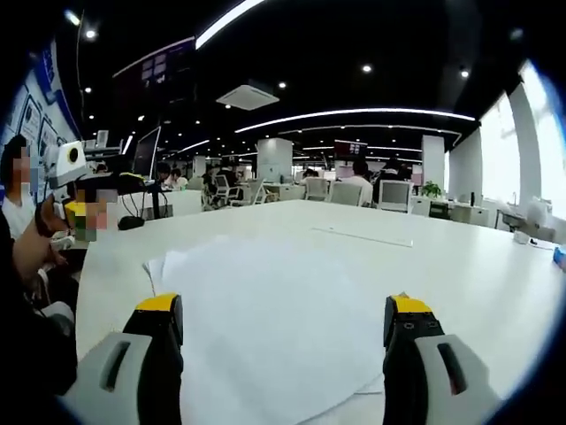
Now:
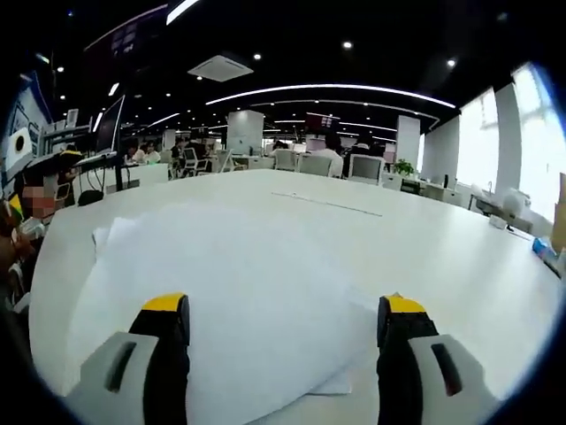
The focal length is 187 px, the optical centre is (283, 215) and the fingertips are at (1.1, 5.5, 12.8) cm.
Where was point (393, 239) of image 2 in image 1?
[422, 268]
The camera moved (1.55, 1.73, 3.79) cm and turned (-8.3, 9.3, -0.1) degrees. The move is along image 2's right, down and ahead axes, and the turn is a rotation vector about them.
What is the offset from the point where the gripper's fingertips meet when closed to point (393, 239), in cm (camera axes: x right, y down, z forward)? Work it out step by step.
Match in image 1: (422, 268)
Lens distortion: too large to triangulate
Depth ≈ 26.7 cm
Right of the camera ≈ 18.2 cm
Down from the camera ≈ 4.0 cm
From the fingertips = (right, down, depth) - fingertips = (18.2, 4.0, 26.7) - (1.1, 5.5, 12.8) = (17.1, -1.5, 13.9) cm
Between the fingers? no
